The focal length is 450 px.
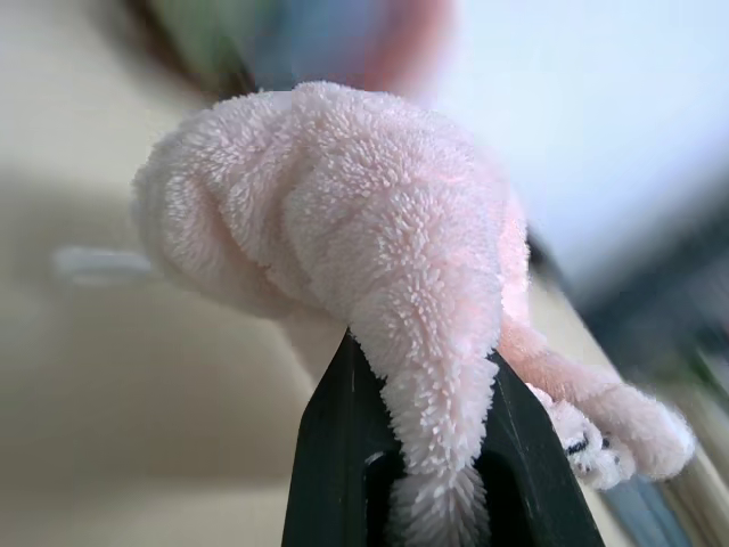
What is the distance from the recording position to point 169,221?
0.332ft

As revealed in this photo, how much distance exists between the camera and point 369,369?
66 millimetres

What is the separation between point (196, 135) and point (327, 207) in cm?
4.3

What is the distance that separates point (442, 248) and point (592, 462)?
0.05m

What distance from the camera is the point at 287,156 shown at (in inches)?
3.66

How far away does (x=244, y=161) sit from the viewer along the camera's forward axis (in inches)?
3.75

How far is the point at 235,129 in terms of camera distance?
9.8 centimetres

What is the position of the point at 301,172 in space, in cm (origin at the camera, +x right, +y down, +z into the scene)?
(-1.3, -2.1, 9.0)

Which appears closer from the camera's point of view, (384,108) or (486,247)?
(486,247)

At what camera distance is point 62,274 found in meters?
0.18

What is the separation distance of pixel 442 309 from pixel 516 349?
1.90 inches

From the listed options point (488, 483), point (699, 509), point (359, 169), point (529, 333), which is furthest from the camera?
point (699, 509)

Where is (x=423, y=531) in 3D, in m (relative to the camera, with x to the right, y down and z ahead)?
(0.007, 0.033, 0.057)

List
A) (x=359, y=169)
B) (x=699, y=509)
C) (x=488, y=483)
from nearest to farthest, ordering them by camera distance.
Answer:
(x=488, y=483), (x=359, y=169), (x=699, y=509)

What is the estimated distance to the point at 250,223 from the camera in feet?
0.31

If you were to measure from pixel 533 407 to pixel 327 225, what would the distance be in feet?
0.14

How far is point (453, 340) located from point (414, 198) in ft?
0.08

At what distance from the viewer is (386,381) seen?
0.207 feet

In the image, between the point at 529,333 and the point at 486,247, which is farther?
the point at 529,333

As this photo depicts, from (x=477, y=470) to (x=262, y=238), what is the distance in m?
0.06

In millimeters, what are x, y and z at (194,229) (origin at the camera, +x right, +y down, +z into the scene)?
(-38, -10, 101)

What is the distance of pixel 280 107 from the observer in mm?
101

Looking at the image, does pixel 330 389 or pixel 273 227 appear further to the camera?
pixel 273 227
